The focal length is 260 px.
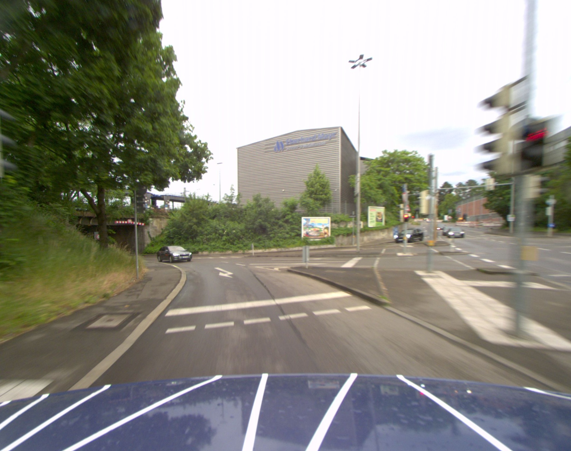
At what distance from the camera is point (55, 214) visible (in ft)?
53.6

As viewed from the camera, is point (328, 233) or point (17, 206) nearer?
point (17, 206)

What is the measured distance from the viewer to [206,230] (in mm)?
34588

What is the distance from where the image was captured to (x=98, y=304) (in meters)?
6.64

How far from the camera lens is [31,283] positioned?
555cm

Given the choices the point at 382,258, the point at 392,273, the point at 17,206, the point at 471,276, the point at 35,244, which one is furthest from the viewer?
the point at 382,258

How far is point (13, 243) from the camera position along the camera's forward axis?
7.58m

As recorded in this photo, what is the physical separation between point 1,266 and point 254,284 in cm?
674

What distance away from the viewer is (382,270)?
12770mm

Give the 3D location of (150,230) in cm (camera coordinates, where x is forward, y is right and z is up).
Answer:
(3585, -1920, -68)

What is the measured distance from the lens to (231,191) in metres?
36.0

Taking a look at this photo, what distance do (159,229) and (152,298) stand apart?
33.5 m

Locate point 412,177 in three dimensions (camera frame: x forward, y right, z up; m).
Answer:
(44.87, 20.29, 7.68)

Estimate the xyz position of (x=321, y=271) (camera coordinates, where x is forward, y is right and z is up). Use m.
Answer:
(12.48, 1.68, -2.17)

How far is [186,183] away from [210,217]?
23920 mm

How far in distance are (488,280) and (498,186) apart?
7111mm

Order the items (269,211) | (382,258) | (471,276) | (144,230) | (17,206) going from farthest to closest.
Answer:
(144,230), (269,211), (382,258), (471,276), (17,206)

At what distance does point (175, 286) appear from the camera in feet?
31.0

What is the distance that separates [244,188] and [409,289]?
134ft

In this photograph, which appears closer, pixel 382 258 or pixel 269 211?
pixel 382 258

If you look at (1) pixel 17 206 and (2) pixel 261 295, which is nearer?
(1) pixel 17 206

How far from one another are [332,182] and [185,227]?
22356 millimetres

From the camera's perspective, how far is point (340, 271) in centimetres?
1233
